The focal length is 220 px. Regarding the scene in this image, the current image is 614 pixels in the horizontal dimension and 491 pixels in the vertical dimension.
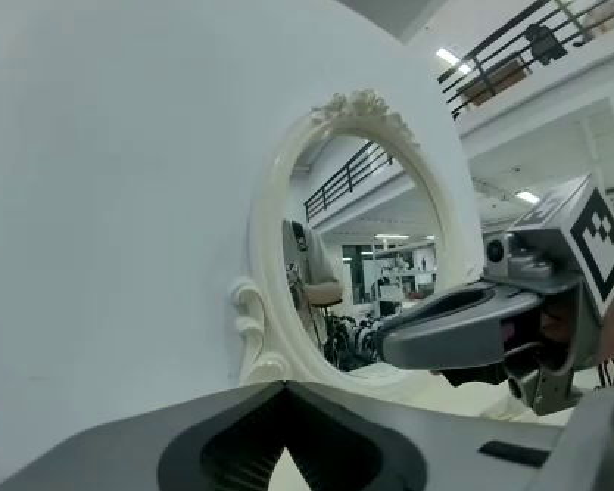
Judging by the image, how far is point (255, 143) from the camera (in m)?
0.430

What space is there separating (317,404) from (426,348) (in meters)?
0.079

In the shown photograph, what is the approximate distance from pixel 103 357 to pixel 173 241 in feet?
0.806

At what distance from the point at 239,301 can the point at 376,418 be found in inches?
12.02

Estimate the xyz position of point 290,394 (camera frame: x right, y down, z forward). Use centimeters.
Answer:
(-0.7, 7.0, 9.1)

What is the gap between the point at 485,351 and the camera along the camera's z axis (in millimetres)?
103

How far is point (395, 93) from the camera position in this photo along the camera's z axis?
634 millimetres

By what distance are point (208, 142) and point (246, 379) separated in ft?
1.454

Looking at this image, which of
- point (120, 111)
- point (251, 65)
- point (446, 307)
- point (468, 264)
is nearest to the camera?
point (446, 307)

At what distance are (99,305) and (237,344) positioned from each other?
0.257 m

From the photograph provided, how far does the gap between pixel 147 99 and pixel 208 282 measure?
0.407m

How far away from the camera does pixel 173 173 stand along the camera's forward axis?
362mm

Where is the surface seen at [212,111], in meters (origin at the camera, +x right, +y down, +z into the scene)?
(-0.188, -0.283, 0.407)

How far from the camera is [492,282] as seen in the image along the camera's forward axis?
0.505 ft

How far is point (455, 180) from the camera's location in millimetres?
688

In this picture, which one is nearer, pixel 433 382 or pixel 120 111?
pixel 120 111

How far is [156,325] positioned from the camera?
0.313 metres

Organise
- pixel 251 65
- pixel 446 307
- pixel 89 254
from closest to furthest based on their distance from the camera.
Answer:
pixel 446 307 < pixel 89 254 < pixel 251 65

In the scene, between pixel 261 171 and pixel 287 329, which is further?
pixel 261 171

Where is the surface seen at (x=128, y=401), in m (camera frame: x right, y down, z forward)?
(-0.312, 0.272, 0.264)

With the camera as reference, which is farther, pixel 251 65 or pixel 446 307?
pixel 251 65

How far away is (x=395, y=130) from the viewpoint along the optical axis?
523mm

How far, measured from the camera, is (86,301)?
0.271 m
